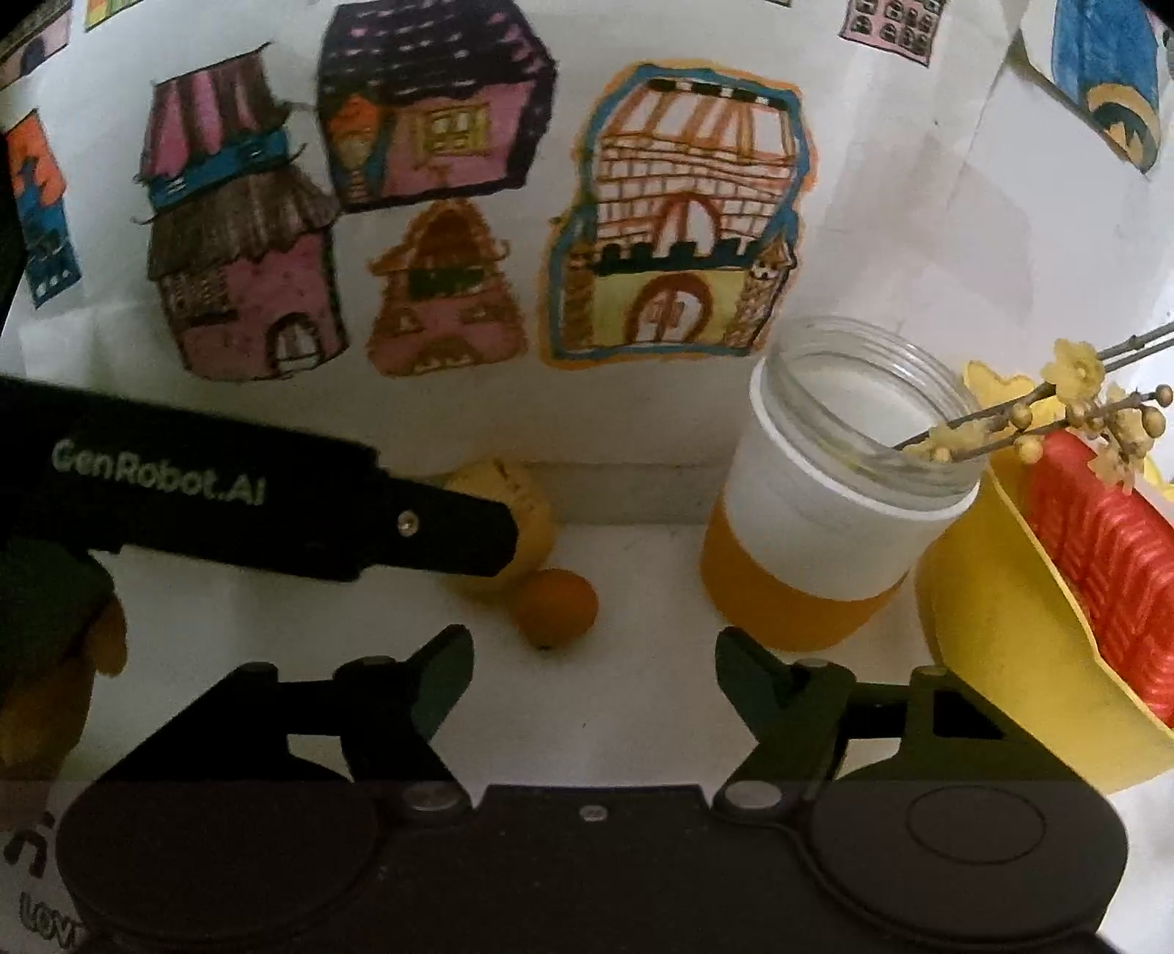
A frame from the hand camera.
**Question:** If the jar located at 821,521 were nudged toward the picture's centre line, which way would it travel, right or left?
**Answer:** left

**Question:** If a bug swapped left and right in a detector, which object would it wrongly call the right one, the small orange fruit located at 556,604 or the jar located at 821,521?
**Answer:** the small orange fruit

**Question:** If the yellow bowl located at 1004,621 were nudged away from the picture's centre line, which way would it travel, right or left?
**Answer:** right

